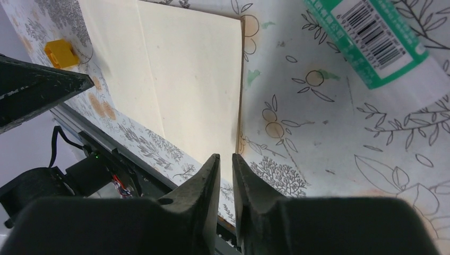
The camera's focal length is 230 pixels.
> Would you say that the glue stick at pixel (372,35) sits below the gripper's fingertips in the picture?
no
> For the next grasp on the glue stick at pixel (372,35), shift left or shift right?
right
